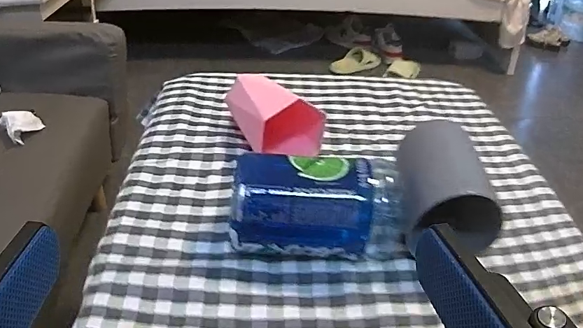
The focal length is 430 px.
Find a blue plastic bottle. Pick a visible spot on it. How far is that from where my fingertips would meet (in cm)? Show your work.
Where the fingertips would meet: at (237, 216), depth ≈ 13.1 cm
Blue plastic bottle: at (290, 206), depth ≈ 25.7 cm
Forward = object depth - fingertip depth = 25.7 - 13.1 = 12.6 cm
Right of the fingertips ≈ 3.3 cm
Down from the fingertips ≈ 2.8 cm
Straight-line distance = √(forward² + right² + down²) = √(12.6² + 3.3² + 2.8²) = 13.3 cm
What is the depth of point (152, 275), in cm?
26.9
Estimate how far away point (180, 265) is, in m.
0.28
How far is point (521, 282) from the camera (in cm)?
24.6
